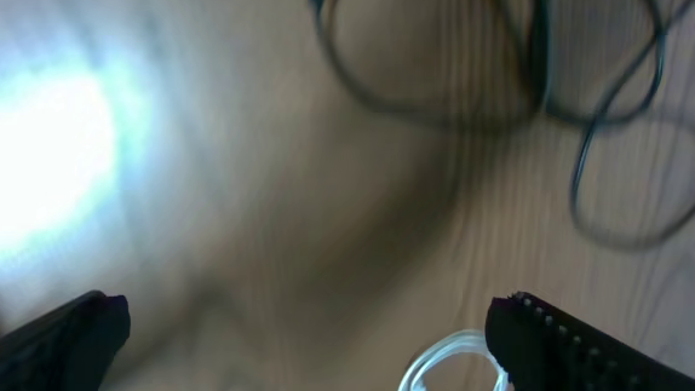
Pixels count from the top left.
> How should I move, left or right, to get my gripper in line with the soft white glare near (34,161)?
Left
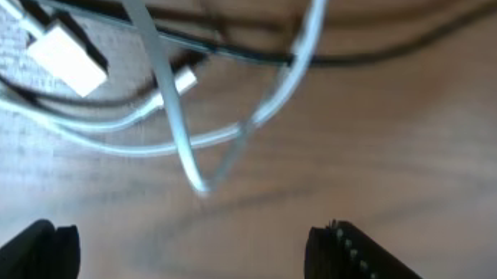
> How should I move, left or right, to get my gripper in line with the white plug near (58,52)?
Left
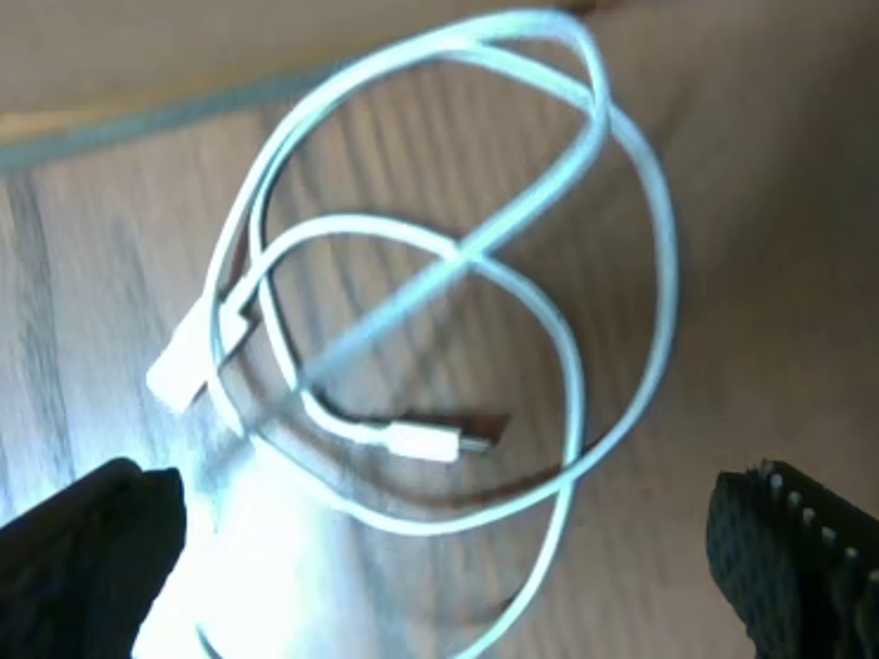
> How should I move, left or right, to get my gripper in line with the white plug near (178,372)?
Left
